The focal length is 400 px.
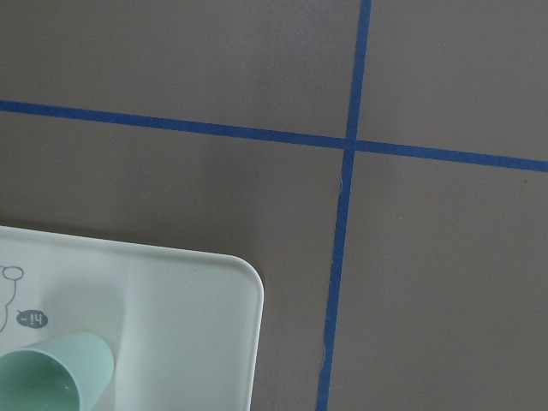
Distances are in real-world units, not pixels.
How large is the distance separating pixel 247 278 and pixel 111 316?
0.128 meters

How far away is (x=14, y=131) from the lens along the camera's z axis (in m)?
0.369

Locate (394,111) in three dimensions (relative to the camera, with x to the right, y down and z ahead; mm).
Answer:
(112, -86, 369)

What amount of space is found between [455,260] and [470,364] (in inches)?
3.71

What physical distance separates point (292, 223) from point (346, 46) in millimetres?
174

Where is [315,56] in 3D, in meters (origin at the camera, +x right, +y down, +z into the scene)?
(0.039, -0.139, 0.372)

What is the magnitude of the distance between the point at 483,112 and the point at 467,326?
0.199m

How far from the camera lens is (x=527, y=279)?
361 mm

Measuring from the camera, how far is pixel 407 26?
37.3 centimetres

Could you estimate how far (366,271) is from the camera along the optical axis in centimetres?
36.2

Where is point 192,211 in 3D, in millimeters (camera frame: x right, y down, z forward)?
(-76, 6, 365)

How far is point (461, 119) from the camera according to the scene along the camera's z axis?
1.209ft

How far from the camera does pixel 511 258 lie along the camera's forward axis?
362mm

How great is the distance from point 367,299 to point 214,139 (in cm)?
20.4

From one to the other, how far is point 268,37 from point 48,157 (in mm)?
235

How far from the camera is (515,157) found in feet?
1.203

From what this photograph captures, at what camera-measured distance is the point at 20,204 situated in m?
0.365

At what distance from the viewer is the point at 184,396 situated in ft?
1.157
